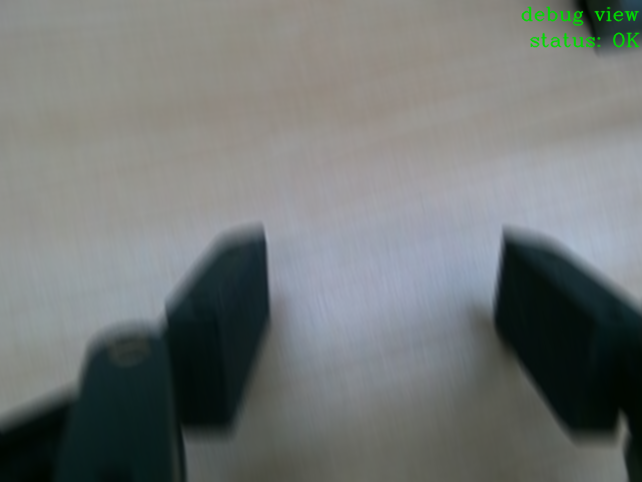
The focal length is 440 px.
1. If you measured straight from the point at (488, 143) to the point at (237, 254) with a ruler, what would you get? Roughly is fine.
9cm
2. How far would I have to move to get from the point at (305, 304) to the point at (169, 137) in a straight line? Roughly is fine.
7cm
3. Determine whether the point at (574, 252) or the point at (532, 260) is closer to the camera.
The point at (532, 260)
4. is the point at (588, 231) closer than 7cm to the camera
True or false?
False
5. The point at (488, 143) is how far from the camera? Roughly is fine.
14cm
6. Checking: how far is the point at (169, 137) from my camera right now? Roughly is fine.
14cm
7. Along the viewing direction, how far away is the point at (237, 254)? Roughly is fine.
8cm
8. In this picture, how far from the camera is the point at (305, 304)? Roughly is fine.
11cm
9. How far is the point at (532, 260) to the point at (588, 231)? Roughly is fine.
5cm
